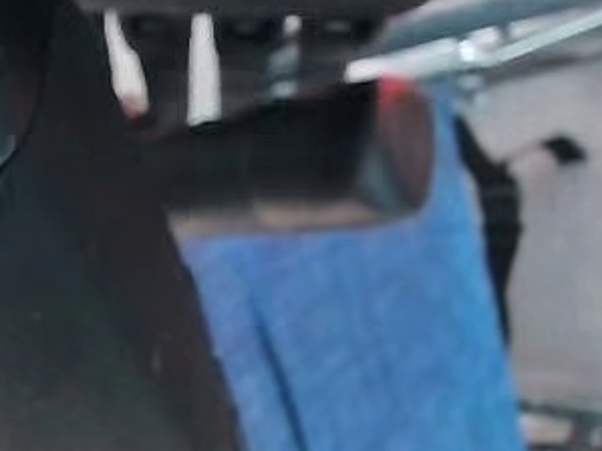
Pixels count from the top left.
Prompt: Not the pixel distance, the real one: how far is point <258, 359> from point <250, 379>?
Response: about 0.012 meters

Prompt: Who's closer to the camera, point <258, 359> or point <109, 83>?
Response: point <109, 83>

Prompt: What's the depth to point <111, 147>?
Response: about 0.060 meters

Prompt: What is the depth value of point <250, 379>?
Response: about 0.312 meters

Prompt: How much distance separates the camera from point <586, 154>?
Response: about 0.726 meters

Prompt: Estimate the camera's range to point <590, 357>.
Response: about 0.802 meters

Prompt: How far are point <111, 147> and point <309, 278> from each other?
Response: about 0.300 meters

